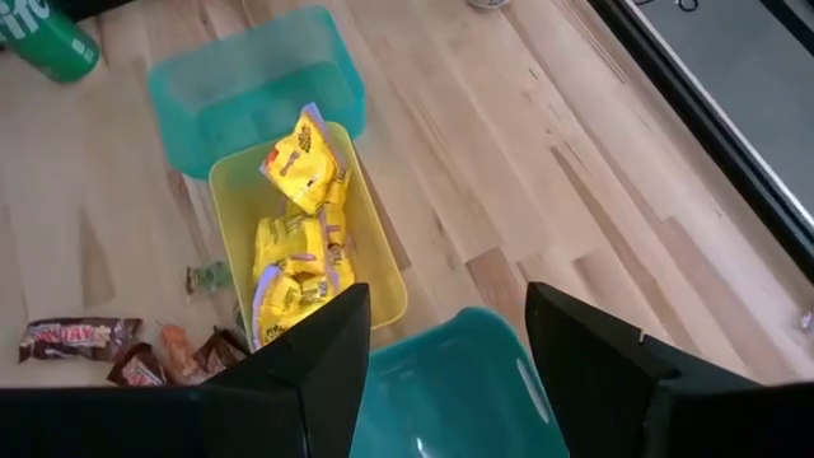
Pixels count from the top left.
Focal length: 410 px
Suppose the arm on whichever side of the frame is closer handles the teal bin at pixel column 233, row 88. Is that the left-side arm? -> yes
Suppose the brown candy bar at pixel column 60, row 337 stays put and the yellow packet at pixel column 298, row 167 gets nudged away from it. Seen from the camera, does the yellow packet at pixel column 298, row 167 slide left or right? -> right
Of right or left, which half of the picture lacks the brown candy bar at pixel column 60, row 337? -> right
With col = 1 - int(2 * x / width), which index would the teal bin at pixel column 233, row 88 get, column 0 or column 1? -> column 1
